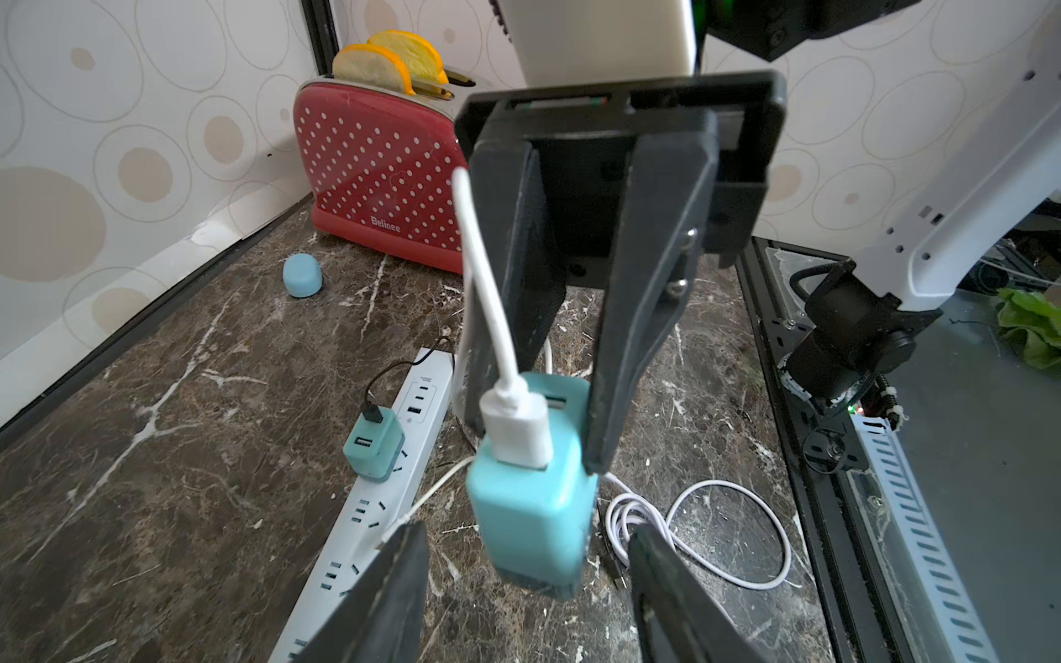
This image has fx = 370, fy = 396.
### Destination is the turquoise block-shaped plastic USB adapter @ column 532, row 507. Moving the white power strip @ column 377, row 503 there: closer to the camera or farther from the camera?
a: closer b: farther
a

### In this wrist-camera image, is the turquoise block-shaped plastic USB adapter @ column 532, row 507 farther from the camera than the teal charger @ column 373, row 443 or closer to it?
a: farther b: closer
b

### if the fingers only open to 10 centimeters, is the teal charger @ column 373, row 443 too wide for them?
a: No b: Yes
a

